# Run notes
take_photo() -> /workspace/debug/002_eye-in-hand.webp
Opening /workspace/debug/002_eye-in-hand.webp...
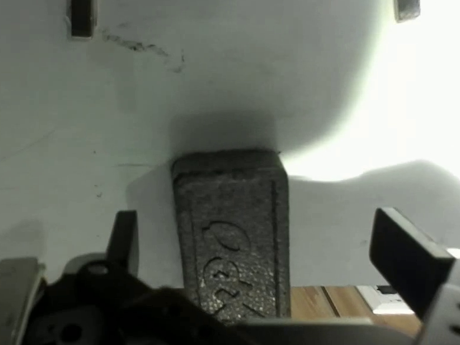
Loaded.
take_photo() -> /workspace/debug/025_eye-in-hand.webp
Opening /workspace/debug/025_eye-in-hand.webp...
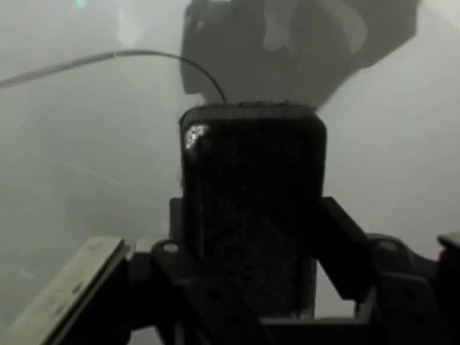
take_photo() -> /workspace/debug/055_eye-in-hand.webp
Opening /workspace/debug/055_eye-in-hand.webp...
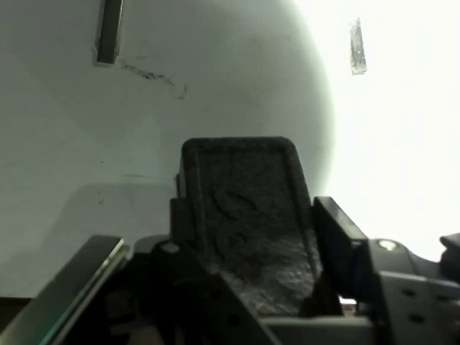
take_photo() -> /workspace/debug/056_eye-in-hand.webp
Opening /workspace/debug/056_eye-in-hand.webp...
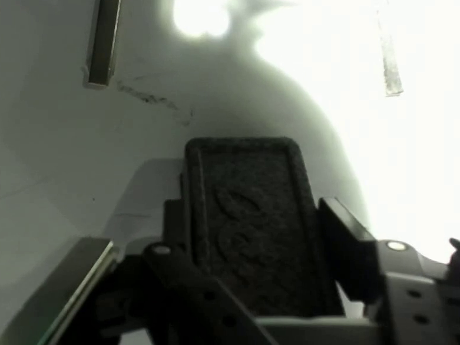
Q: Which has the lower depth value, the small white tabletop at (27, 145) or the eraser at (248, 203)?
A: The eraser is the nearer one.
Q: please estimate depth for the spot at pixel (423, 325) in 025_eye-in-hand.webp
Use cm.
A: I'd say 9.1 centimetres.
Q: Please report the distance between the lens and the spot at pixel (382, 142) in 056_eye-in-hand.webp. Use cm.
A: The spot at pixel (382, 142) in 056_eye-in-hand.webp sits about 21.8 centimetres away.
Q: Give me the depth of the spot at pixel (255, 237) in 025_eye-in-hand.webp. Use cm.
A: I'd say 14.7 centimetres.
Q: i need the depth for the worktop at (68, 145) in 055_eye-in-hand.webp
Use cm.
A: 23.6 centimetres from the camera.
